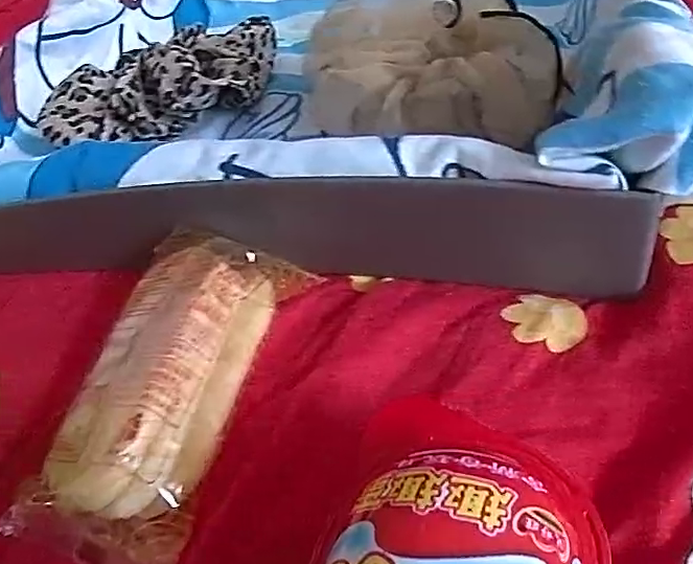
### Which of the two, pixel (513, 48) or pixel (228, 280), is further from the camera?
pixel (513, 48)

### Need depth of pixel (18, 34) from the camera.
28.6 cm

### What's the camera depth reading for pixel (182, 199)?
18.6 cm

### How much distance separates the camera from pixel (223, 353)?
15.8 cm

